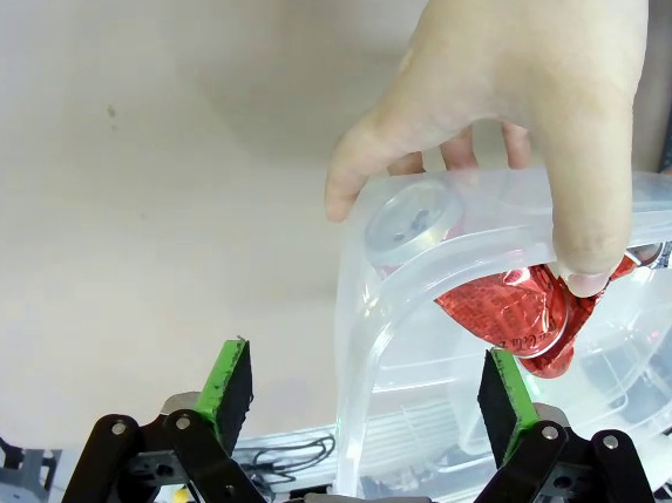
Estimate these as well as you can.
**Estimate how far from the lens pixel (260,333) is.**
About 42.3 centimeters.

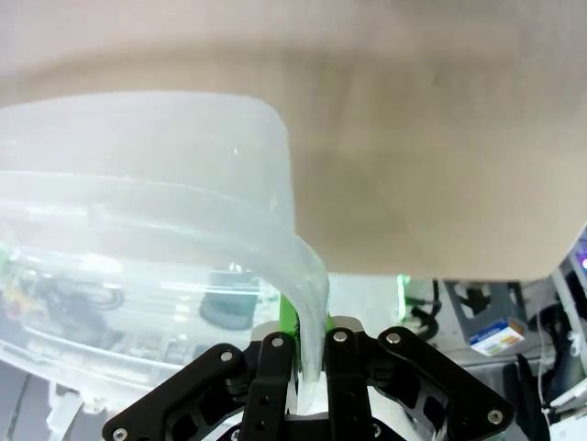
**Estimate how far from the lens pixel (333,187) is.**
About 22.6 centimeters.

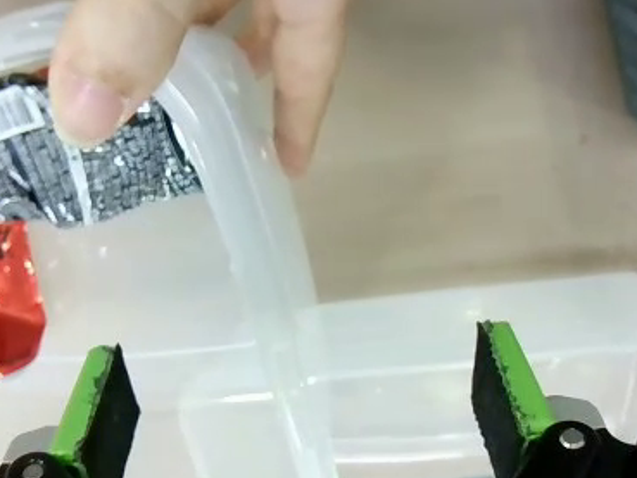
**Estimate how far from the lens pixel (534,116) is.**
About 35.6 centimeters.

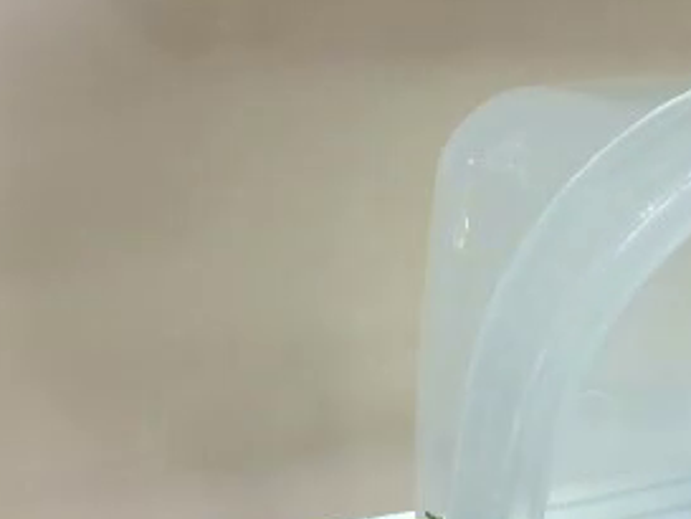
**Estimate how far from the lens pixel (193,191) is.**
About 36.7 centimeters.

